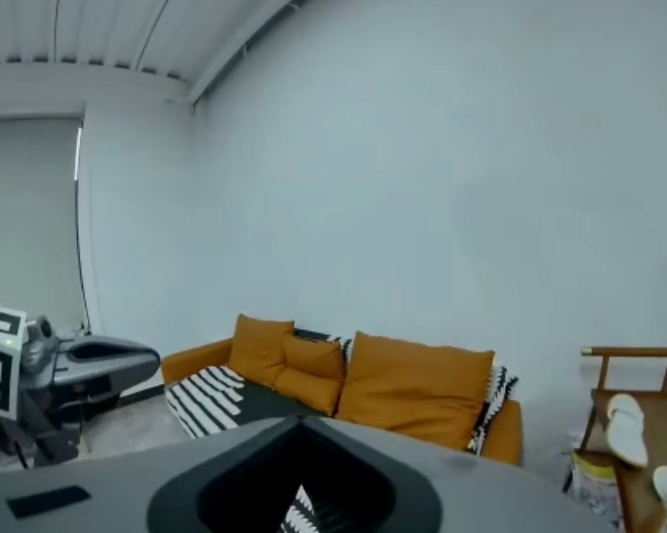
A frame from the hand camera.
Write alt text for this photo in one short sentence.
An orange-brown sofa with cushions and black-and-white patterned fabric stands against a plain pale wall, with robotic equipment in the foreground.

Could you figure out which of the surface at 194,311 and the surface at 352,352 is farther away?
That would be the surface at 194,311.

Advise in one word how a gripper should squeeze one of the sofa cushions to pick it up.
Firmly

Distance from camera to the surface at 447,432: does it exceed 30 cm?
yes

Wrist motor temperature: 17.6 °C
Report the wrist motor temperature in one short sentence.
The wrist motor temperature is 17.6 °C.

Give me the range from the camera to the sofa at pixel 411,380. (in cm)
About 77.3 cm.

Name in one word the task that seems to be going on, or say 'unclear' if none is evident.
Unclear

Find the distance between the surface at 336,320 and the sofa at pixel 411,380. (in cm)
Somewhere around 56.0 cm.

